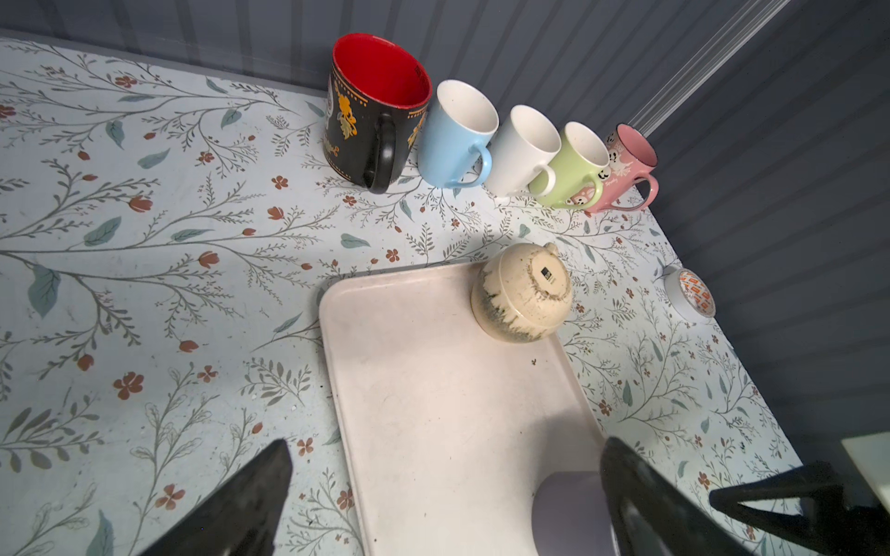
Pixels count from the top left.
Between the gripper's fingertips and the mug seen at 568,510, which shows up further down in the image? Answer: The mug seen at 568,510.
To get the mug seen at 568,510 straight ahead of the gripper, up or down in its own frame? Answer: Down.
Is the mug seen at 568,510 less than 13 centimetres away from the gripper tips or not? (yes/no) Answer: No.
